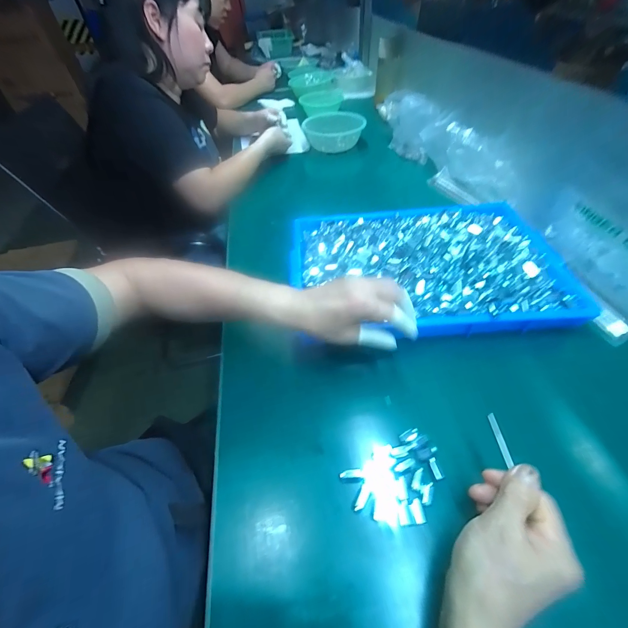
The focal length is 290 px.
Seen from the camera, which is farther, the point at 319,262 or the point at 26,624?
the point at 319,262

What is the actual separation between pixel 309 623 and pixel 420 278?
397 millimetres

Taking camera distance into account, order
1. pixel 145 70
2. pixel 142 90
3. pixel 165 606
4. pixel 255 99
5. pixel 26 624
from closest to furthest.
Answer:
pixel 26 624 → pixel 165 606 → pixel 142 90 → pixel 145 70 → pixel 255 99

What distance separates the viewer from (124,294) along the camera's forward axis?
34.7 centimetres

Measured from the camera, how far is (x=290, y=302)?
1.125 feet

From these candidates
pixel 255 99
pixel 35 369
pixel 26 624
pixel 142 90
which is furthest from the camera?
pixel 255 99

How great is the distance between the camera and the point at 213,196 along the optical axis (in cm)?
70.9

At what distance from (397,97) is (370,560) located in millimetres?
1066

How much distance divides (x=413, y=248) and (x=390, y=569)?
38.1 centimetres

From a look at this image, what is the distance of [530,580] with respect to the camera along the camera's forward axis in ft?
0.693

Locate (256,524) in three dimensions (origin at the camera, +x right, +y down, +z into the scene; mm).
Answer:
(-62, 226, 314)

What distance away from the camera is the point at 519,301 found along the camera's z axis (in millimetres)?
421

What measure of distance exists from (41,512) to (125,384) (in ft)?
3.674

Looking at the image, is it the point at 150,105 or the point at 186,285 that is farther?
the point at 150,105

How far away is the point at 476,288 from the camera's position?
0.420 m

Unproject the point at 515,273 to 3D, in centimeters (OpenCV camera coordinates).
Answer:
(29.7, -5.9, 42.9)

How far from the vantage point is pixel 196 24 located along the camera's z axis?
687 millimetres

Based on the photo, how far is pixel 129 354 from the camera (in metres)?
1.231

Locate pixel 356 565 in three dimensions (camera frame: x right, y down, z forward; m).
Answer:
(0.041, 0.241, 0.280)

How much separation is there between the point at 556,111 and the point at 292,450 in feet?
2.239

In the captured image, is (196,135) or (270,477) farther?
(196,135)

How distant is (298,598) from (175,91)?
3.349ft

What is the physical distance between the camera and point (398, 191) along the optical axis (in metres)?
0.980
